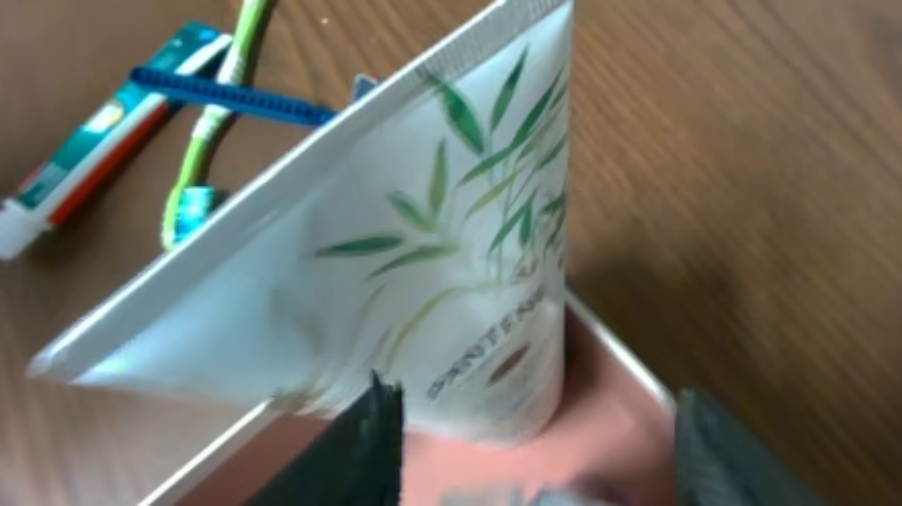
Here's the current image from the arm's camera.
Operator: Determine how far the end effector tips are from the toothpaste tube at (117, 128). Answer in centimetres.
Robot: Roughly 30.3 cm.
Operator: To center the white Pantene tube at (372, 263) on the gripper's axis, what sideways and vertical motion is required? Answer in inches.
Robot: Left by 0.9 in; up by 0.9 in.
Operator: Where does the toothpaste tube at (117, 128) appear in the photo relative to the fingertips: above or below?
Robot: Above.
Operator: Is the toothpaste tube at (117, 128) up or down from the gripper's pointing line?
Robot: Down.
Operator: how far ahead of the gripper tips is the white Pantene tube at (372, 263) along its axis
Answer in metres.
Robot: Roughly 0.011 m.
